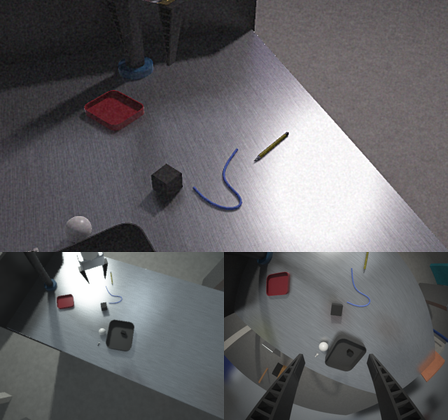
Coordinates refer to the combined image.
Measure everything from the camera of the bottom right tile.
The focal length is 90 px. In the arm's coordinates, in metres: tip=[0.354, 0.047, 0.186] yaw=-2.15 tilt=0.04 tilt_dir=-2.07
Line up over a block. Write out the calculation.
Block: pixel (350, 352)
Spot straight below the gripper: (333, 311)
Gap right in the picture ≈ 0.073 m
Gap up in the picture ≈ -0.196 m
Picture right, in the arm's axes = (cos(yaw), sin(yaw)) = (cos(-2.15), sin(-2.15)) = (-0.547, -0.837)
Picture up, in the arm's axes = (-sin(yaw), cos(yaw)) = (0.837, -0.547)
Move = gap right · picture right + gap up · picture up = 0.073 · (-0.547, -0.837) + (-0.196) · (0.837, -0.547) = (-0.204, 0.046) m
Target = tip + move = (0.354, 0.047) + (-0.204, 0.046) = (0.150, 0.093) m
Distance to move = √((-0.204)² + 0.046²) = 0.209 m
Lined up before the move (within 0.02 m)? 0.209 ≥ 0.02, so no
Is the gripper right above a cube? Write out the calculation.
Cube: pixel (336, 309)
Spot straight below the gripper: (333, 311)
Gap right in the picture ≈ 0.010 m
Gap up in the picture ≈ 0.007 m
Picture right, in the arm's axes = (cos(yaw), sin(yaw)) = (cos(-2.15), sin(-2.15)) = (-0.547, -0.837)
Picture up, in the arm's axes = (-sin(yaw), cos(yaw)) = (0.837, -0.547)
Move = gap right · picture right + gap up · picture up = 0.010 · (-0.547, -0.837) + 0.007 · (0.837, -0.547) = (0.000, -0.012) m
Target = tip + move = (0.354, 0.047) + (0.000, -0.012) = (0.354, 0.035) m
Distance to move = √(0.000² + (-0.012)²) = 0.012 m
Lined up (within 0.02 m)? 0.012 < 0.02, so yes
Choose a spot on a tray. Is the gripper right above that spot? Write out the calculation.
Tray: pixel (341, 354)
Spot straight below the gripper: (333, 311)
Gap right in the picture ≈ 0.034 m
Gap up in the picture ≈ -0.230 m
Picture right, in the arm's axes = (cos(yaw), sin(yaw)) = (cos(-2.15), sin(-2.15)) = (-0.547, -0.837)
Picture up, in the arm's axes = (-sin(yaw), cos(yaw)) = (0.837, -0.547)
Move = gap right · picture right + gap up · picture up = 0.034 · (-0.547, -0.837) + (-0.230) · (0.837, -0.547) = (-0.211, 0.097) m
Target = tip + move = (0.354, 0.047) + (-0.211, 0.097) = (0.143, 0.144) m
Distance to move = √((-0.211)² + 0.097²) = 0.232 m
Lined up (within 0.02 m)? 0.232 ≥ 0.02, so no
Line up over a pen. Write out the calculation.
Pen: pixel (365, 261)
Spot straight below the gripper: (333, 311)
Gap right in the picture ≈ 0.124 m
Gap up in the picture ≈ 0.202 m
Picture right, in the arm's axes = (cos(yaw), sin(yaw)) = (cos(-2.15), sin(-2.15)) = (-0.547, -0.837)
Picture up, in the arm's axes = (-sin(yaw), cos(yaw)) = (0.837, -0.547)
Move = gap right · picture right + gap up · picture up = 0.124 · (-0.547, -0.837) + 0.202 · (0.837, -0.547) = (0.101, -0.214) m
Target = tip + move = (0.354, 0.047) + (0.101, -0.214) = (0.455, -0.167) m
Distance to move = √(0.101² + (-0.214)²) = 0.237 m
Lined up before the move (within 0.02 m)? 0.237 ≥ 0.02, so no
